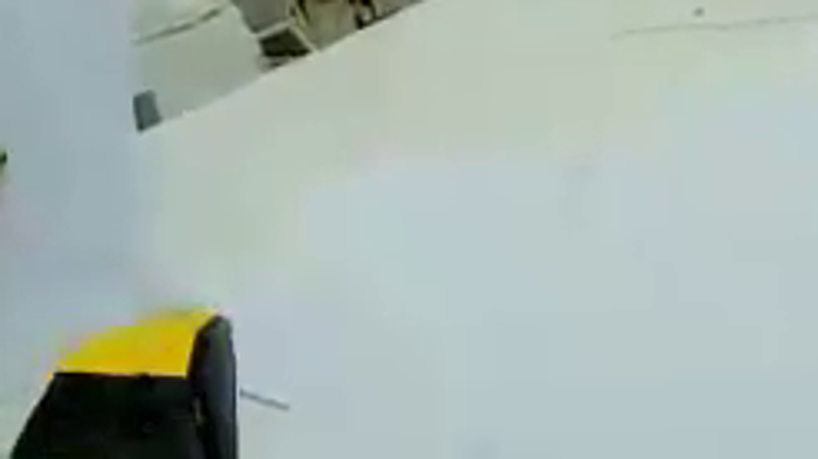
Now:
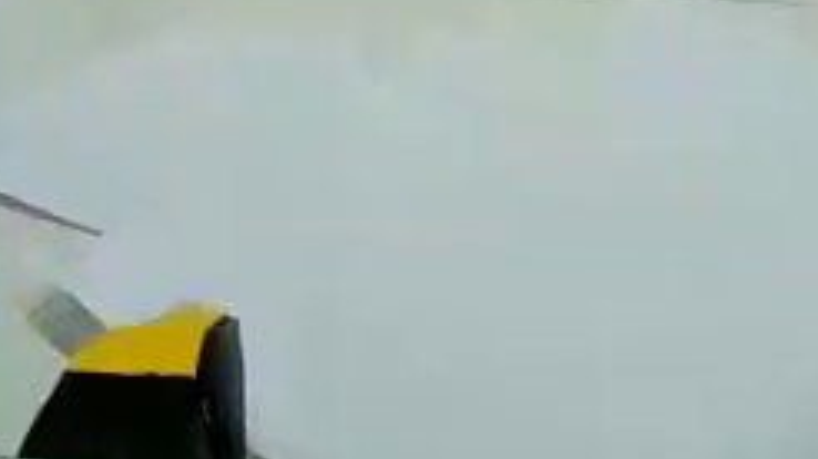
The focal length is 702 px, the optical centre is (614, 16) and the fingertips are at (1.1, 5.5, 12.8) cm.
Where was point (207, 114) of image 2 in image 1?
[402, 251]
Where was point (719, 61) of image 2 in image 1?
out of view
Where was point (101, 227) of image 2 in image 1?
[287, 401]
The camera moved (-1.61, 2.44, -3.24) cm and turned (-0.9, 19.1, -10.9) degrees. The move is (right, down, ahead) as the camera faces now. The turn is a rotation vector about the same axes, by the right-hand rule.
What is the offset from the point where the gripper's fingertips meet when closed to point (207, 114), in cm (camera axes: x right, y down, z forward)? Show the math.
Match in image 1: (402, 251)
Lens distortion: too large to triangulate
Depth by eye ~ 25.4 cm
Right of the camera ~ -16.8 cm
Down from the camera ~ 4.1 cm
Offset = (right, down, depth) - fingertips = (-16.8, 4.1, 25.4) - (1.1, 5.5, 12.8) = (-17.9, -1.4, 12.6) cm
Would the fingertips close on that exact spot? no
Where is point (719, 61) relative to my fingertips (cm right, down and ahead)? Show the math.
Match in image 1: out of view, so can't triangulate
Depth by eye ~ 33.4 cm
Right of the camera = (x - centre x) * depth / focal length = (719 - 614) * 33.4 / 702 = 5.0 cm
Down from the camera = (y - centre y) * depth / focal length = (61 - 16) * 33.4 / 702 = 2.1 cm
Offset = (right, down, depth) - fingertips = (5.0, 2.1, 33.4) - (1.1, 5.5, 12.8) = (3.9, -3.4, 20.6) cm
Would the fingertips close on that exact spot? no
